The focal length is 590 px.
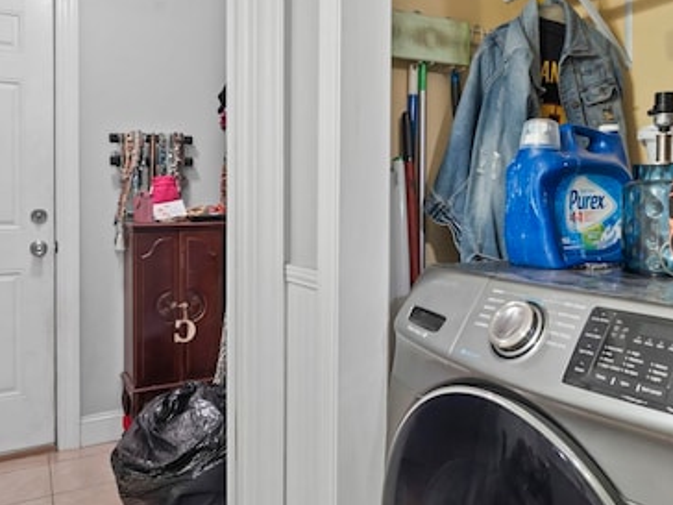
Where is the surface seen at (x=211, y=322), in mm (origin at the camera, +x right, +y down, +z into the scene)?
(-565, 326, 2777)

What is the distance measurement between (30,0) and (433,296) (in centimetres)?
260

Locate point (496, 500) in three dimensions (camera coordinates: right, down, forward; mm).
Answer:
(225, 347, 809)

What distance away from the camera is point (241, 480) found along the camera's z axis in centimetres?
140

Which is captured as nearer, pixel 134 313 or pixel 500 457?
pixel 500 457

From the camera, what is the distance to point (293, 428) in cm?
131

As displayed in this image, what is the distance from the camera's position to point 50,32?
278 cm

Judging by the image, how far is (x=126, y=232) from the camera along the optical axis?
288 centimetres

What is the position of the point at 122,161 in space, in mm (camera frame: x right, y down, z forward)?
(-998, -425, 2897)

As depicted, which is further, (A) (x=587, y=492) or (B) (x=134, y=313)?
(B) (x=134, y=313)

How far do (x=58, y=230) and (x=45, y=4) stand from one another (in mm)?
1001

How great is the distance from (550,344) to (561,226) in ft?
1.07

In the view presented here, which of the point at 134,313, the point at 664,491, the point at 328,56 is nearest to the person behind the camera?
the point at 664,491

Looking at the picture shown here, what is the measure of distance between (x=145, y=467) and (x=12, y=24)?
2.01 m

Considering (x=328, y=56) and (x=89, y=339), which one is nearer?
(x=328, y=56)

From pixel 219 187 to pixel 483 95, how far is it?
2.03 meters

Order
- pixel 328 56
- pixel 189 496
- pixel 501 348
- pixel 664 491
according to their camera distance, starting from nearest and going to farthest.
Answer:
pixel 664 491 < pixel 501 348 < pixel 328 56 < pixel 189 496

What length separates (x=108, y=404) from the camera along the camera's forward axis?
116 inches

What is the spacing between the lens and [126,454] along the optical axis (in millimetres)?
2083

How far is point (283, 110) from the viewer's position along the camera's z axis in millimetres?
1300

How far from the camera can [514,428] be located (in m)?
0.73

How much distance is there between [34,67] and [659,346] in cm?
289

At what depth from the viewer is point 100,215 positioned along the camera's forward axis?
9.54 feet
